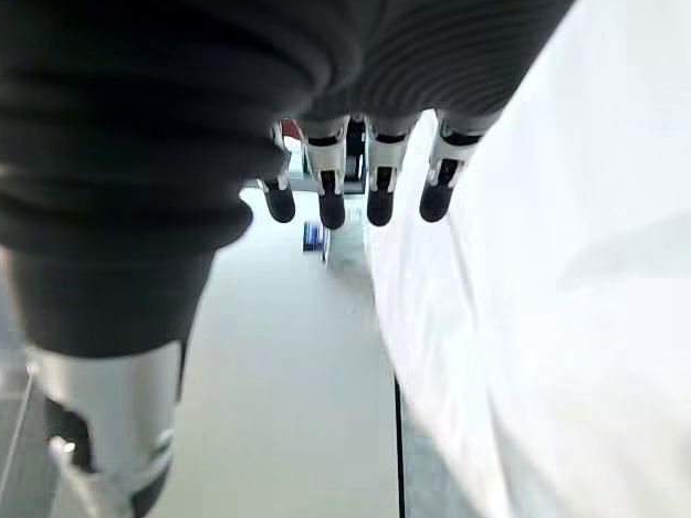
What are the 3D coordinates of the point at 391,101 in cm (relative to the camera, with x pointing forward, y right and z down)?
(8.5, 1.1, -3.7)

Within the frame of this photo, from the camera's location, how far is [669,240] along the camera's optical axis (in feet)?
0.366

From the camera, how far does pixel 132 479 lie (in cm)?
7.7

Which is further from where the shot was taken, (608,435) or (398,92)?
(608,435)

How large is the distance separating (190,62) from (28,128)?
26 mm

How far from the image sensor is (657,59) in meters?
0.119

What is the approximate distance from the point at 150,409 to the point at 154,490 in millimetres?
32

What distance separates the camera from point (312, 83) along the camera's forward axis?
0.220 ft

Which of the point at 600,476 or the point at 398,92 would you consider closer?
the point at 398,92

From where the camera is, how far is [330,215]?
199 mm

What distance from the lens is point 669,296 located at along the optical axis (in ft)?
0.363

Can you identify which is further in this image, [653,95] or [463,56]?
[653,95]

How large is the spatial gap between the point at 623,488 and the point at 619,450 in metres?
0.013

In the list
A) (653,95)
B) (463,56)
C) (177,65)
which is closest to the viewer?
(177,65)

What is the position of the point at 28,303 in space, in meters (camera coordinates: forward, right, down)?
(0.056, -0.054, 0.007)

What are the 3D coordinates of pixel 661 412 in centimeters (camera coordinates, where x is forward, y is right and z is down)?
(11.1, 10.1, 4.9)

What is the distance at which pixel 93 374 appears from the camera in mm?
61

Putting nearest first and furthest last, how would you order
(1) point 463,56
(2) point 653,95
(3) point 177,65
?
(3) point 177,65, (1) point 463,56, (2) point 653,95

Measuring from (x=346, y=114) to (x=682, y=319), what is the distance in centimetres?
11.6

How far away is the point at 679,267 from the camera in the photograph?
109mm

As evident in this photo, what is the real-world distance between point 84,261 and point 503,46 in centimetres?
8.4

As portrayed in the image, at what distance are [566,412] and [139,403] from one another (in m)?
0.161

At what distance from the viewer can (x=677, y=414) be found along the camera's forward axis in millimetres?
107
